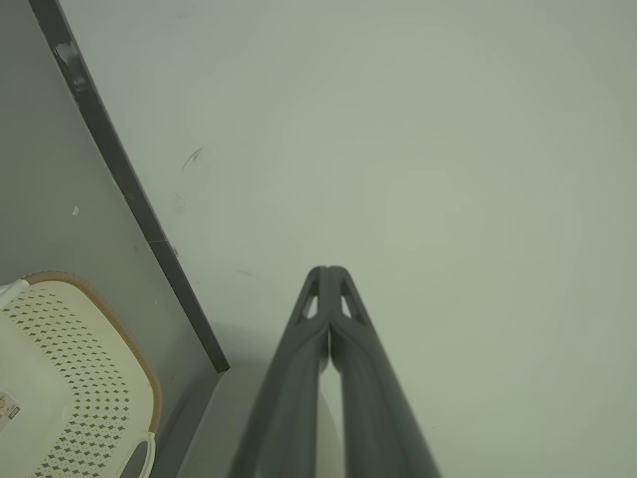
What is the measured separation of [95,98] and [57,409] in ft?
1.56

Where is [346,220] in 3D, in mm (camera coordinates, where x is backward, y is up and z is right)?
(-577, 34, 50)

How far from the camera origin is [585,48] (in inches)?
14.85

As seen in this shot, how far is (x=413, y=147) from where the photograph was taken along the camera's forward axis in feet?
1.60

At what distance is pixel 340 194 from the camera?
553 millimetres

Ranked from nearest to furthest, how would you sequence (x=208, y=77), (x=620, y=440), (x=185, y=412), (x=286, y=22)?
(x=286, y=22), (x=208, y=77), (x=185, y=412), (x=620, y=440)

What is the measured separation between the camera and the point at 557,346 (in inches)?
25.66

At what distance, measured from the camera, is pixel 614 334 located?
2.006 ft

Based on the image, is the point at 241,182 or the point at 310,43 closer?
the point at 310,43

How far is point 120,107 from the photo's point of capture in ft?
1.73

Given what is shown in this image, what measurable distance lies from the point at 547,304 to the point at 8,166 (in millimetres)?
902

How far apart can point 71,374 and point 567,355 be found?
0.91 meters

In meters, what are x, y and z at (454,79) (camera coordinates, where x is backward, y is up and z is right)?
(-0.429, 0.221, 0.187)

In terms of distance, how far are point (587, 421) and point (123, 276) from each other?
111.9 cm

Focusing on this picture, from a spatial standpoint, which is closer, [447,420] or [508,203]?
[508,203]

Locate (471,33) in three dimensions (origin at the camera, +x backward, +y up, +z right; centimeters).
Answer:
(-39.6, 26.7, 19.8)

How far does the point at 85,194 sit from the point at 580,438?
4.163ft

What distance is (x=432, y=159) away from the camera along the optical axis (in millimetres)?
496

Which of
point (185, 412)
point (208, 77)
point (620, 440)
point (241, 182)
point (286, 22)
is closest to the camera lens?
point (286, 22)

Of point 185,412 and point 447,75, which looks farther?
point 185,412

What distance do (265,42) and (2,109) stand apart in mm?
360

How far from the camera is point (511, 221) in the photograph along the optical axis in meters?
0.53

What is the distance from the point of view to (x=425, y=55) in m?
0.42
